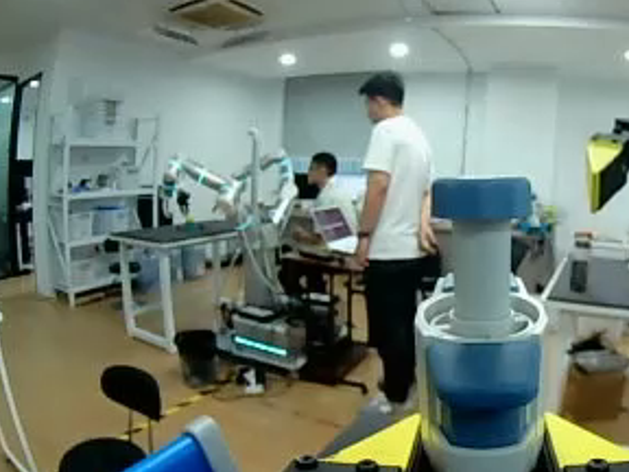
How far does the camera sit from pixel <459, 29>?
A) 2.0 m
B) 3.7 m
B

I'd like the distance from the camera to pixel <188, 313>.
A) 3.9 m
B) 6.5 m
A

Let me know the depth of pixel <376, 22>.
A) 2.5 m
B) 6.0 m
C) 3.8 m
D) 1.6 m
C

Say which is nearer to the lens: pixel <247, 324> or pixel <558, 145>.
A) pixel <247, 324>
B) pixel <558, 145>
A

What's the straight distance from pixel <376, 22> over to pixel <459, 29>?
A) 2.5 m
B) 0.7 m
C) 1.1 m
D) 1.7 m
B

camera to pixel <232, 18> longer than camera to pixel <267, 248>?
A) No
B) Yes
B

